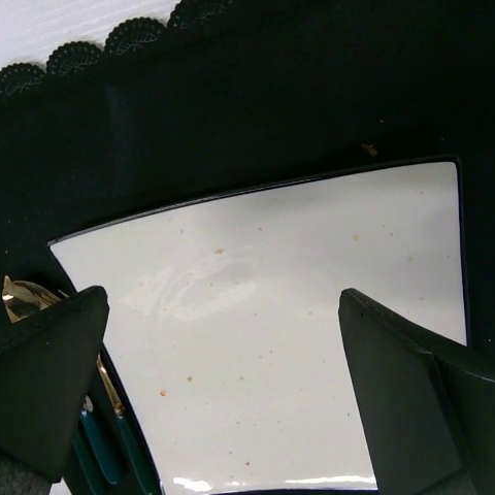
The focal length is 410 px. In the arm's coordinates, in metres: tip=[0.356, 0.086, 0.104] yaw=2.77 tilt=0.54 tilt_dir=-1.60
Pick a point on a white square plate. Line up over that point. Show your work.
White square plate: pixel (310, 259)
Spot straight below the gripper: (254, 234)
Error right in the picture ≈ 0.030 m
Error up in the picture ≈ -0.013 m
Picture right, in the arm's axes = (cos(yaw), sin(yaw)) = (cos(2.77), sin(2.77)) = (-0.932, 0.363)
Picture up, in the arm's axes = (-sin(yaw), cos(yaw)) = (-0.363, -0.932)
Move = error right × picture right + error up × picture up = 0.030 × (-0.932, 0.363) + (-0.013) × (-0.363, -0.932) = (-0.023, 0.023) m
Target = tip + move = (0.356, 0.086) + (-0.023, 0.023) = (0.333, 0.109) m
Distance to move = √((-0.023)² + 0.023²) = 0.033 m
Lined up before moving (within 0.02 m)? 0.033 ≥ 0.02, so no
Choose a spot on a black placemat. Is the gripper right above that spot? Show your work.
Black placemat: pixel (208, 114)
Spot straight below the gripper: (254, 234)
Error right in the picture ≈ -0.025 m
Error up in the picture ≈ 0.060 m
Picture right, in the arm's axes = (cos(yaw), sin(yaw)) = (cos(2.77), sin(2.77)) = (-0.932, 0.363)
Picture up, in the arm's axes = (-sin(yaw), cos(yaw)) = (-0.363, -0.932)
Move = error right × picture right + error up × picture up = -0.025 × (-0.932, 0.363) + 0.060 × (-0.363, -0.932) = (0.002, -0.065) m
Target = tip + move = (0.356, 0.086) + (0.002, -0.065) = (0.358, 0.021) m
Distance to move = √(0.002² + (-0.065)²) = 0.065 m
Lined up (within 0.02 m)? 0.065 ≥ 0.02, so no
